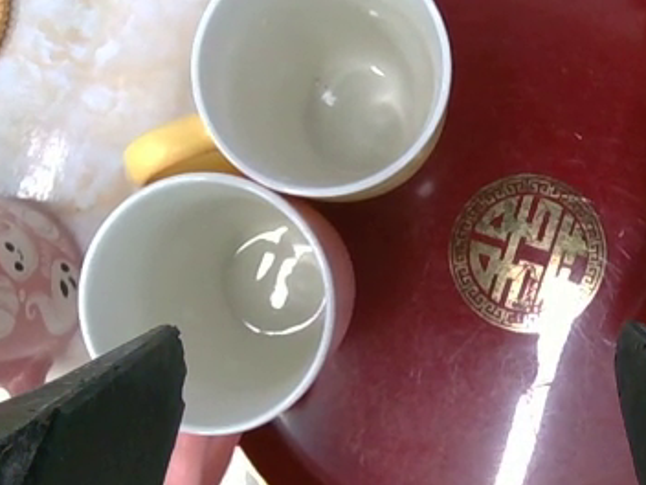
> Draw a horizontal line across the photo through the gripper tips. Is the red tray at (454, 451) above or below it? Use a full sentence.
The red tray at (454, 451) appears below the gripper tips in the photo.
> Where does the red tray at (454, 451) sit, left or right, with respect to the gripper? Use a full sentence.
Relative to the end effector, the red tray at (454, 451) falls on the right.
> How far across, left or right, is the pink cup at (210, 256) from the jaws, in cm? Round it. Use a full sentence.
With respect to the gripper tips, the lateral displacement of the pink cup at (210, 256) is 8 centimeters to the left.
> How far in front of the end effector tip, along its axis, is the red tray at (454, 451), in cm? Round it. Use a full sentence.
The forward offset of the red tray at (454, 451) from the gripper's fingertips along the tool axis is 6 centimeters.
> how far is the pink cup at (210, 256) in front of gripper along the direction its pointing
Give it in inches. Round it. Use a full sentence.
Moving straight along its axis, the tool tip reaches the level of the pink cup at (210, 256) after 4 inches.
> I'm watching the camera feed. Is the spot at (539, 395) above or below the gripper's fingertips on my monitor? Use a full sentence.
The spot at (539, 395) appears below the gripper's fingertips in the 2D image.
